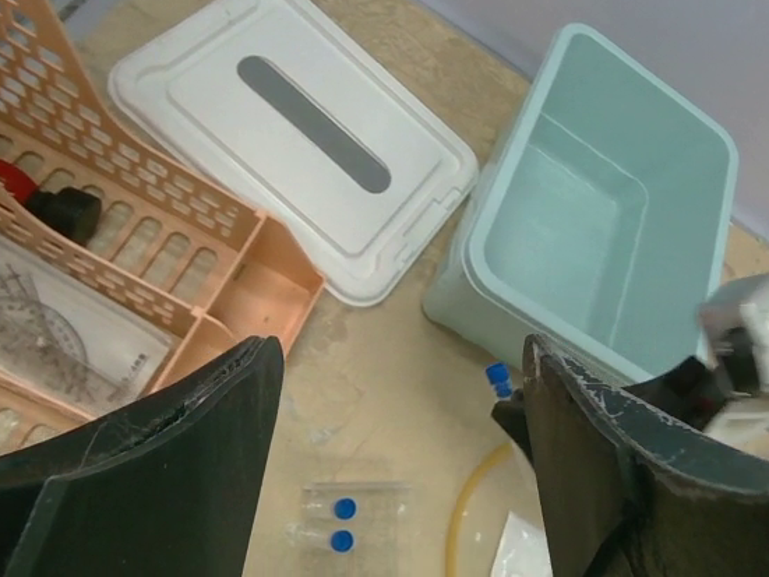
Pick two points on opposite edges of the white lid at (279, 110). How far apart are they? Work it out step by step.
Real size ≈ 28.9 cm
Edge pixels: (179, 23), (429, 240)
Size in the image = √((429 - 179)² + (240 - 23)²) = 331 px
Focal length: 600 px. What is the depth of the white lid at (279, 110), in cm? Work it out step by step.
Distance from the camera = focal length × real size / size in the image = 600 × 28.9 / 331 = 52.4 cm
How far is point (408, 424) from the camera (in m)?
0.49
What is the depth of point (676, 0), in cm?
57.4
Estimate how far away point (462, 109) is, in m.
0.64
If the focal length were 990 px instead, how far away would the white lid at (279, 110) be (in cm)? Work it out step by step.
Distance from the camera = focal length × real size / size in the image = 990 × 28.9 / 331 = 86.4 cm
